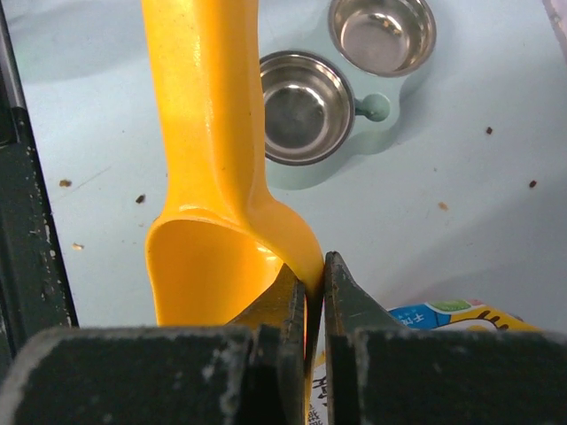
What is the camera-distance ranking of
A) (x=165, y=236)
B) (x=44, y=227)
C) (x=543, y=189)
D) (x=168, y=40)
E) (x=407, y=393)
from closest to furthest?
(x=407, y=393) < (x=168, y=40) < (x=165, y=236) < (x=44, y=227) < (x=543, y=189)

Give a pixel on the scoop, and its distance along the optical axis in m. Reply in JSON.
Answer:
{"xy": [204, 133], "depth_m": 0.091}

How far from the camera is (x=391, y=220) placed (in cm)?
46.6

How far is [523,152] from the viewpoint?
1.597 ft

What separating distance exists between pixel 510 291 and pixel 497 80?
0.943 feet

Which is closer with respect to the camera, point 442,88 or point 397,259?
point 397,259

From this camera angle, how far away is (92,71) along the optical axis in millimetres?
476

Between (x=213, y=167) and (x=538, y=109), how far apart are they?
0.563 meters

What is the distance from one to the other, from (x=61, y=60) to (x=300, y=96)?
28.9 cm

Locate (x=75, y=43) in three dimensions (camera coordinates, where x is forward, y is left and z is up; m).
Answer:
(0.480, 0.249, 0.204)

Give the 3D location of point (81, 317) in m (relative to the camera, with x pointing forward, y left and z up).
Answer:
(0.435, 0.220, -0.115)

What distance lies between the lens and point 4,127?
45.3 cm

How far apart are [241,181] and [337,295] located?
38 millimetres

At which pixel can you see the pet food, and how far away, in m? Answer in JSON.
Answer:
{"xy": [488, 130], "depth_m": 0.489}

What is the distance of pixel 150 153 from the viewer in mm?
464

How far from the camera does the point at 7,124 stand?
454mm

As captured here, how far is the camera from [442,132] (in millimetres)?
485

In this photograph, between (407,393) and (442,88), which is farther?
(442,88)

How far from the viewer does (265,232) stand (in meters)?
0.106
